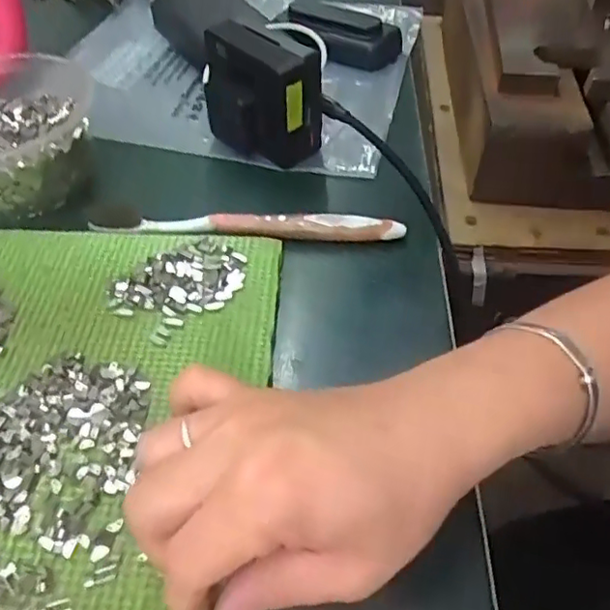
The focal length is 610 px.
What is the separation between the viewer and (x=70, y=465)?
0.839ft

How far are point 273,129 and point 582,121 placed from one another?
18.9cm

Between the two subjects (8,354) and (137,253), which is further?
(137,253)

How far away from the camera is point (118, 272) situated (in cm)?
33.2

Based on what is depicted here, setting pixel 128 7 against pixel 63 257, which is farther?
pixel 128 7

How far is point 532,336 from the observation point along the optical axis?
0.786 feet

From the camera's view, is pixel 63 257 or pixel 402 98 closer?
pixel 63 257

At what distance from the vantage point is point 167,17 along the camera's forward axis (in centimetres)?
53.1

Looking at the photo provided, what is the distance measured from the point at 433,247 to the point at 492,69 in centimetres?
12.6

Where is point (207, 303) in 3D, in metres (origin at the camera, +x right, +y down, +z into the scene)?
(-0.050, -0.001, 0.314)

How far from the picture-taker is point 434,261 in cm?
35.0

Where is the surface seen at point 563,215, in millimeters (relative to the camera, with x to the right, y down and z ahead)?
(165, -58, 387)

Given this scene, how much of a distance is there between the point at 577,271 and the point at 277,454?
266 millimetres

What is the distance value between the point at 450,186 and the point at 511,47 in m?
0.091

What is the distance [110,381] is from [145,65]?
327mm

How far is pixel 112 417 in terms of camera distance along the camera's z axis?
0.269m

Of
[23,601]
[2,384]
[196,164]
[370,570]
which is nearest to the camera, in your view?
[370,570]

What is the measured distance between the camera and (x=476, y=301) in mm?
393

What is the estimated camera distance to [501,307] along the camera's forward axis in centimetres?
39.3

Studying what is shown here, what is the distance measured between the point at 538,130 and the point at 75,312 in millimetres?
281

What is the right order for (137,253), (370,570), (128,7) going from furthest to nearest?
(128,7) > (137,253) > (370,570)

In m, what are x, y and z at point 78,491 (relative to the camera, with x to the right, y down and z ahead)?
(-0.093, 0.076, 0.250)

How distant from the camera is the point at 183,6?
0.539m
